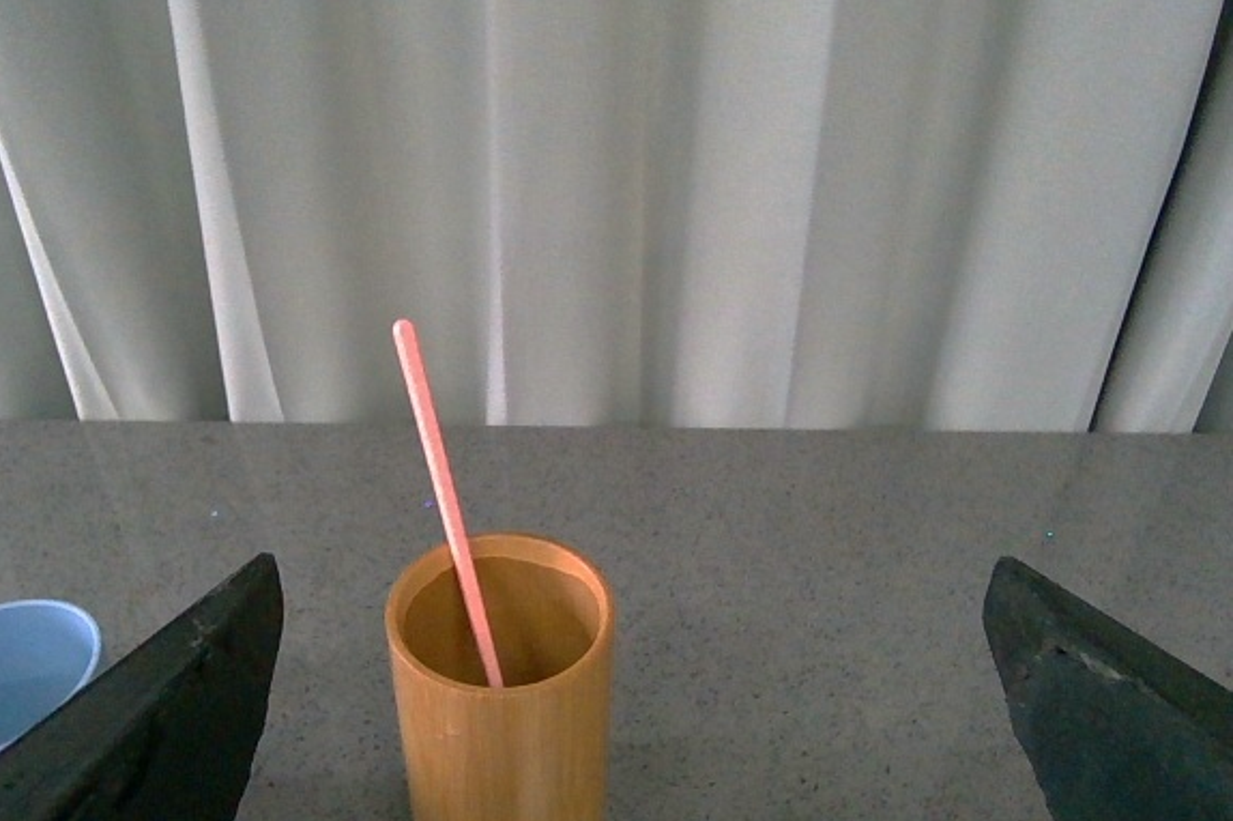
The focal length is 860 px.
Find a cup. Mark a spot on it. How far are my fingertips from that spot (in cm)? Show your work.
Where the fingertips would meet: pixel (613, 579), depth ≈ 10.0 cm
Cup: pixel (505, 761), depth ≈ 29.1 cm
Ahead = object depth - fingertip depth = 29.1 - 10.0 = 19.1 cm
Right of the fingertips ≈ -2.2 cm
Down from the fingertips ≈ 10.5 cm
Total distance = √(ahead² + right² + down²) = √(19.1² + (-2.2)² + 10.5²) = 21.9 cm
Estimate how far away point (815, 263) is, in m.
0.579
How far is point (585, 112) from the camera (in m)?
0.537
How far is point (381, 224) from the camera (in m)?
0.601
